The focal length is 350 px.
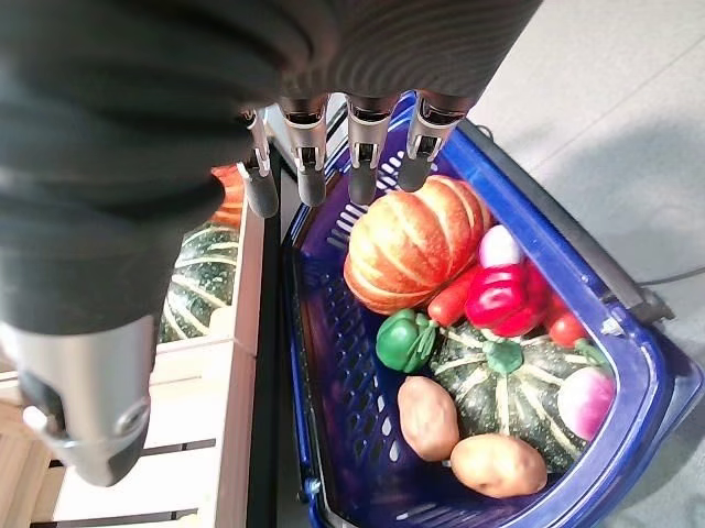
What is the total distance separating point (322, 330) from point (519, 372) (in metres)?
0.24

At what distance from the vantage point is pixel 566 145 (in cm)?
62.1

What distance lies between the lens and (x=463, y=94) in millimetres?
97

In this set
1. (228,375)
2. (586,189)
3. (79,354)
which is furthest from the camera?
(586,189)

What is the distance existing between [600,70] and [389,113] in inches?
29.29

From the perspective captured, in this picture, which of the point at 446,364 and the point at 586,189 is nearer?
the point at 446,364

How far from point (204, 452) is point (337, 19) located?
50.0 cm

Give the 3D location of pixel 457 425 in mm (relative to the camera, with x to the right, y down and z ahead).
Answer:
(142, 168, 413)

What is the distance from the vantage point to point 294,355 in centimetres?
42.6

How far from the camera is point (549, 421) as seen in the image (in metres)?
0.37

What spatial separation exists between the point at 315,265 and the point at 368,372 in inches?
7.45

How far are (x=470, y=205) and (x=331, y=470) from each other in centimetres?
34.1

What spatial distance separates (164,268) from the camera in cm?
6.2

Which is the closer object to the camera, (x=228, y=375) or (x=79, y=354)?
(x=79, y=354)

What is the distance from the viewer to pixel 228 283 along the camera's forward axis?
44.1 centimetres

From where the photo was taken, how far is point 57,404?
6.4 cm

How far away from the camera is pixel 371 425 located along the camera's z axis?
1.351 ft

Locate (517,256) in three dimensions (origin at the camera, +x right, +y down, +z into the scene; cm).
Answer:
(20.8, -2.9, 40.4)

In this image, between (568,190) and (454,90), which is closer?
(454,90)

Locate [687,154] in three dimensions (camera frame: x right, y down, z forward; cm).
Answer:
(49.4, -18.1, 48.7)

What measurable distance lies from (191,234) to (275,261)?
0.12 m

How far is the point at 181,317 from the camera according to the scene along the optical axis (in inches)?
16.81

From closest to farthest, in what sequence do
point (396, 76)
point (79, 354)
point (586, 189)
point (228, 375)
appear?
point (79, 354)
point (396, 76)
point (228, 375)
point (586, 189)
